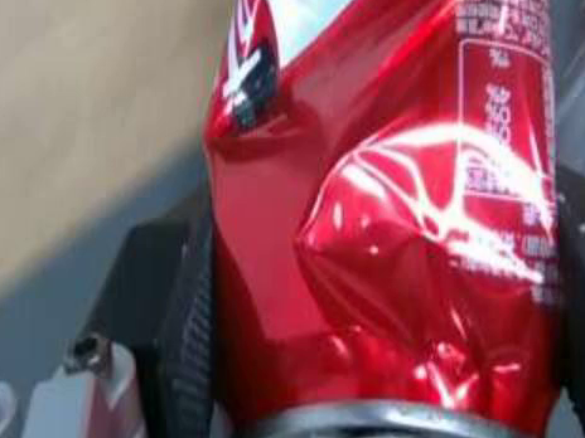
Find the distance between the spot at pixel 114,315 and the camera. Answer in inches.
3.7

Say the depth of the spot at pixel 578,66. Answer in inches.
7.2

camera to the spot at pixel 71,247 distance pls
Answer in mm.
221

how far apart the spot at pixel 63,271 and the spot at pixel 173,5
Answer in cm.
8.5

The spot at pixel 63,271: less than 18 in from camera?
Yep.

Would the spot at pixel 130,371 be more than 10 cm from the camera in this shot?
Nope.

